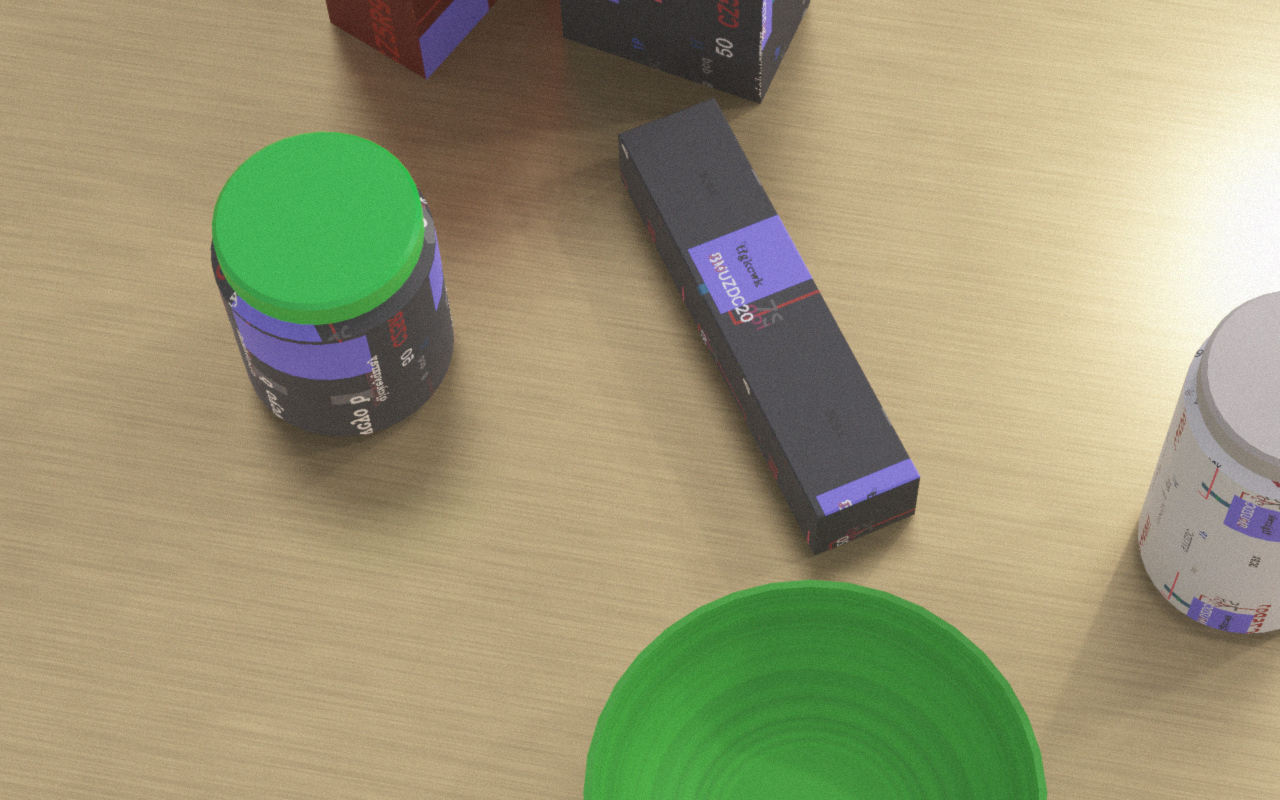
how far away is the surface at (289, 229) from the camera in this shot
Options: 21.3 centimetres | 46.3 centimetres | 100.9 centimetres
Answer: 100.9 centimetres
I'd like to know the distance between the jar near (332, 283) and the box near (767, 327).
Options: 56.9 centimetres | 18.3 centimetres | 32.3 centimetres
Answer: 18.3 centimetres
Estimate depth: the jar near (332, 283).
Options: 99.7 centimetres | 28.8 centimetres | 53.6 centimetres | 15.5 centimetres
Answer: 99.7 centimetres
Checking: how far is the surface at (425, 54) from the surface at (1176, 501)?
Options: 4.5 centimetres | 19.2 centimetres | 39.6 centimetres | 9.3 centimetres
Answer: 39.6 centimetres
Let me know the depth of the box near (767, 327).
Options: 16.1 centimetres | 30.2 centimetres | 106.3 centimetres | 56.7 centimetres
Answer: 106.3 centimetres
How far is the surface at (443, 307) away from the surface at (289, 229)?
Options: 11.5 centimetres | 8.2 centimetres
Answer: 8.2 centimetres
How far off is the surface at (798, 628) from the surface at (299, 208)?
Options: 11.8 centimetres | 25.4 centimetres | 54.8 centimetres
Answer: 25.4 centimetres
